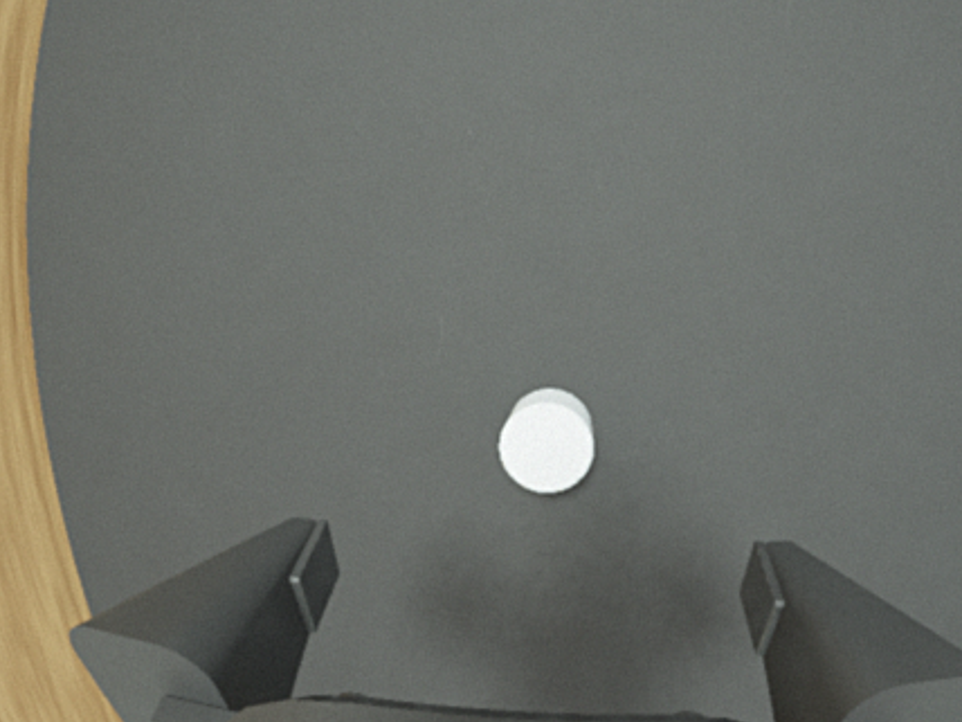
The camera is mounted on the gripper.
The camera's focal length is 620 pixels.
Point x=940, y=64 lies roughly 25.5 cm from the fingertips.
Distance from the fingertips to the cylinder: 10.9 cm.
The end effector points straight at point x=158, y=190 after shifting 17.8 cm to the left and 5.9 cm up.
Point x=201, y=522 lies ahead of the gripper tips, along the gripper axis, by 11.8 cm.
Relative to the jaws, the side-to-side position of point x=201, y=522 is 17.3 cm to the left.
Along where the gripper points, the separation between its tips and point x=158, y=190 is 15.7 cm.
